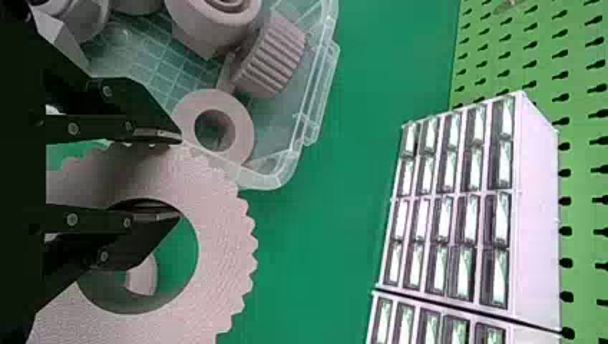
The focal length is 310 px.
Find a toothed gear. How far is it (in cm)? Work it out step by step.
Location: (271, 53)
Edges: (246, 90), (293, 25)
Size in pixels = √((293 − 246)² + (90 − 25)²) = 80 px
Actual size ≈ 9.8 cm
Distance from the camera = focal length × actual size ÷ size in pixels = 310 × 9.8 ÷ 80 = 38.0 cm
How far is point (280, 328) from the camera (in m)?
0.438
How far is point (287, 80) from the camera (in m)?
0.384
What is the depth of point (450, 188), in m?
0.502
